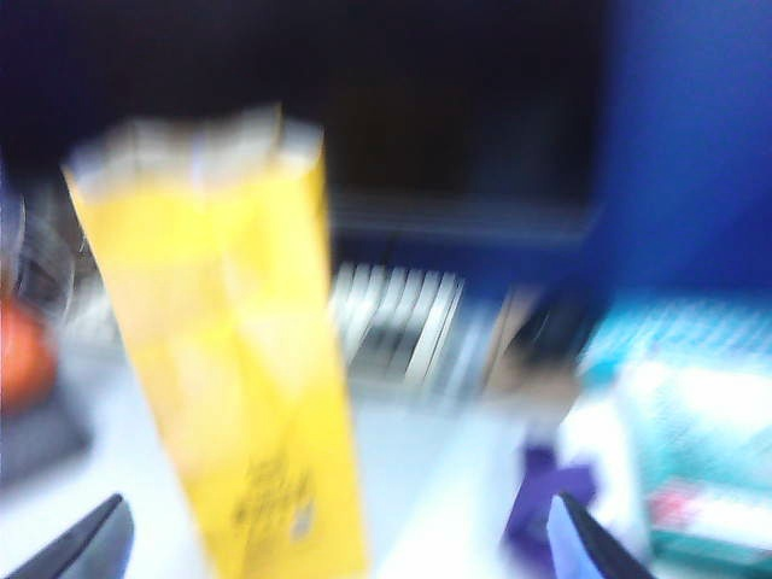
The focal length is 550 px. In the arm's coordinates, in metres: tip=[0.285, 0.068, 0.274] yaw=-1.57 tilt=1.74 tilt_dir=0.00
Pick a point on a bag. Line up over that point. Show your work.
Bag: pixel (247, 363)
Where the gripper would land: below the image
Gap right in the image: about -0.068 m
Gap up in the image: about 0.161 m
Image right, in the arm's axes = (cos(yaw), sin(yaw)) = (cos(-1.57), sin(-1.57)) = (0.001, -1.000)
Image up, in the arm's axes = (-sin(yaw), cos(yaw)) = (1.000, 0.001)
Move = gap right * image right + gap up * image up = -0.068 * (0.001, -1.000) + 0.161 * (1.000, 0.001) = (0.161, 0.068) m
Target = tip + move = (0.285, 0.068) + (0.161, 0.068) = (0.446, 0.136) m
Distance to move = sqrt(0.161^2 + 0.068^2) = 0.175 m
Lined up to begin with (within 0.02 m)? 0.175 >= 0.02, so no
